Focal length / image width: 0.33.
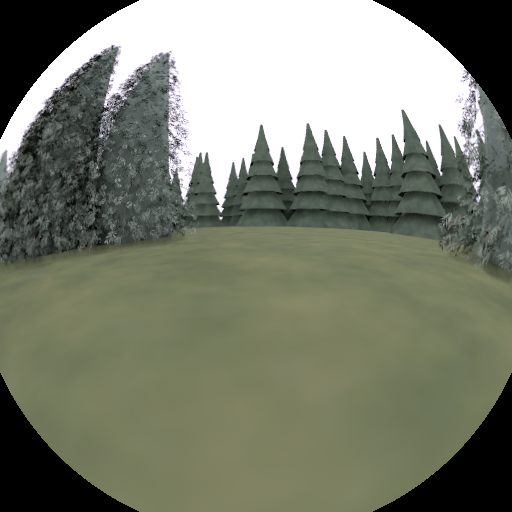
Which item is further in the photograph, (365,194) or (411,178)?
(365,194)

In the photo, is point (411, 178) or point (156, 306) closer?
point (156, 306)

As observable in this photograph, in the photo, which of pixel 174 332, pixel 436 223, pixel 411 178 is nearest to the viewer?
pixel 174 332

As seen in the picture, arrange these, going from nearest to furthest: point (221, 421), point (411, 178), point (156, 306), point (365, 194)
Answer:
1. point (221, 421)
2. point (156, 306)
3. point (411, 178)
4. point (365, 194)

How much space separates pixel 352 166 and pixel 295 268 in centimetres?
939.7

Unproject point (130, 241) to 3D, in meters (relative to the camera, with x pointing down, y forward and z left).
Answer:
(-0.203, 1.915, 1.756)

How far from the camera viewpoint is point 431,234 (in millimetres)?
3595

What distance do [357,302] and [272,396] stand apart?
0.986 feet

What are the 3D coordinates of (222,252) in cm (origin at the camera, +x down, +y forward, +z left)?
(-2.1, 102.1, 20.5)

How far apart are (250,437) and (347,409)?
99 millimetres

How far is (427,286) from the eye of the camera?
13.91 inches

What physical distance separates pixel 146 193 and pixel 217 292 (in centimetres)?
240.9

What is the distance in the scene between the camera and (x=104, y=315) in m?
0.252

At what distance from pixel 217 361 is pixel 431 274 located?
86.3 cm

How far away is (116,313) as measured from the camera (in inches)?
10.66

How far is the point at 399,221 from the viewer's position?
5092 mm

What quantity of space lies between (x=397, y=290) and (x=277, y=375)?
43.9 cm

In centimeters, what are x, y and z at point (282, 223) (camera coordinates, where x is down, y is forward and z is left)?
(-161.0, 822.3, -131.2)

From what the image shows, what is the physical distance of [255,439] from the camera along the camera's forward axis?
0.085m

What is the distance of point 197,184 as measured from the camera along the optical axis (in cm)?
1006.6

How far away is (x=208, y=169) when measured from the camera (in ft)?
30.159

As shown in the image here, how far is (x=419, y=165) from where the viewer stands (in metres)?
3.682
